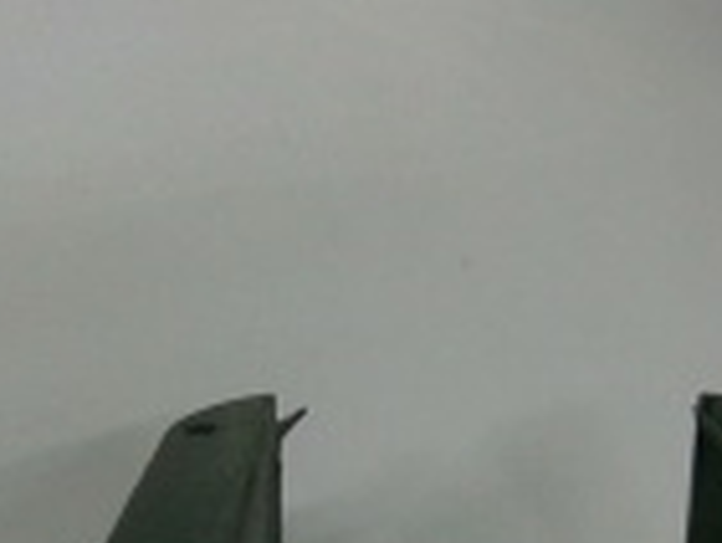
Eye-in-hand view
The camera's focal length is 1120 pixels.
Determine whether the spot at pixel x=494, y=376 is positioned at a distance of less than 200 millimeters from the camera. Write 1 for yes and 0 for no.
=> 1
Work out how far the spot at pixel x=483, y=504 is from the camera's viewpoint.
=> Roughly 12.5 centimeters from the viewpoint.
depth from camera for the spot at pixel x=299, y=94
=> About 16.0 centimeters.
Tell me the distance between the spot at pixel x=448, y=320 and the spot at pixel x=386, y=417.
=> Looks like 1.8 centimeters.
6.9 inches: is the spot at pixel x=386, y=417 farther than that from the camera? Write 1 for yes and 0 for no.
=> 0
